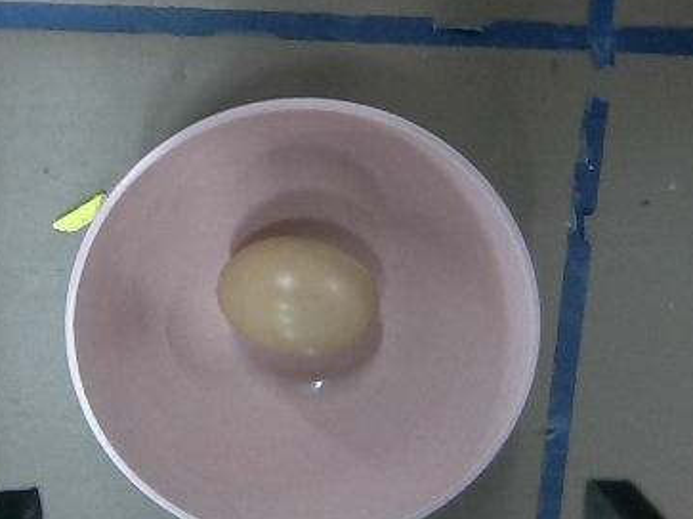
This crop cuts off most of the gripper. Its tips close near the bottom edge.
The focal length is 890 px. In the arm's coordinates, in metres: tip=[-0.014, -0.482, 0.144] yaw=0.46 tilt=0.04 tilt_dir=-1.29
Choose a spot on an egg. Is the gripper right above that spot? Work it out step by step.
Egg: at (302, 298)
Spot straight below the gripper: (279, 295)
Gap right in the picture ≈ 0.008 m
Gap up in the picture ≈ -0.002 m
Picture right, in the arm's axes = (cos(yaw), sin(yaw)) = (cos(0.46), sin(0.46)) = (0.896, 0.444)
Picture up, in the arm's axes = (-sin(yaw), cos(yaw)) = (-0.444, 0.896)
Move = gap right × picture right + gap up × picture up = 0.008 × (0.896, 0.444) + (-0.002) × (-0.444, 0.896) = (0.008, 0.002) m
Goal = tip + move = (-0.014, -0.482) + (0.008, 0.002) = (-0.006, -0.480) m
Length of the move = √(0.008² + 0.002²) = 0.008 m
Lined up (within 0.02 m)? 0.008 < 0.02, so yes
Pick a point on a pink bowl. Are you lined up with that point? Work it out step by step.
Pink bowl: at (273, 456)
Spot straight below the gripper: (279, 295)
Gap right in the picture ≈ -0.003 m
Gap up in the picture ≈ -0.062 m
Picture right, in the arm's axes = (cos(yaw), sin(yaw)) = (cos(0.46), sin(0.46)) = (0.896, 0.444)
Picture up, in the arm's axes = (-sin(yaw), cos(yaw)) = (-0.444, 0.896)
Move = gap right × picture right + gap up × picture up = -0.003 × (0.896, 0.444) + (-0.062) × (-0.444, 0.896) = (0.025, -0.057) m
Goal = tip + move = (-0.014, -0.482) + (0.025, -0.057) = (0.011, -0.539) m
Length of the move = √(0.025² + (-0.057)²) = 0.062 m
Lined up (within 0.02 m)? 0.062 ≥ 0.02, so no
